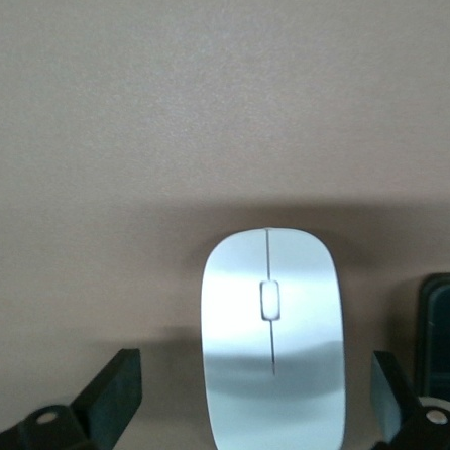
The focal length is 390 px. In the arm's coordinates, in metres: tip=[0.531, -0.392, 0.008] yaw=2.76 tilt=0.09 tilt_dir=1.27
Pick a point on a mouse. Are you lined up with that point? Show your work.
Mouse: pixel (272, 339)
Where the gripper would land: (257, 360)
Error right in the picture ≈ 0.007 m
Error up in the picture ≈ 0.014 m
Picture right, in the arm's axes = (cos(yaw), sin(yaw)) = (cos(2.76), sin(2.76)) = (-0.928, 0.372)
Picture up, in the arm's axes = (-sin(yaw), cos(yaw)) = (-0.372, -0.928)
Move = error right × picture right + error up × picture up = 0.007 × (-0.928, 0.372) + 0.014 × (-0.372, -0.928) = (-0.012, -0.010) m
Target = tip + move = (0.531, -0.392) + (-0.012, -0.010) = (0.519, -0.402) m
Length of the move = √((-0.012)² + (-0.010)²) = 0.016 m
Lined up (within 0.02 m)? 0.016 < 0.02, so yes
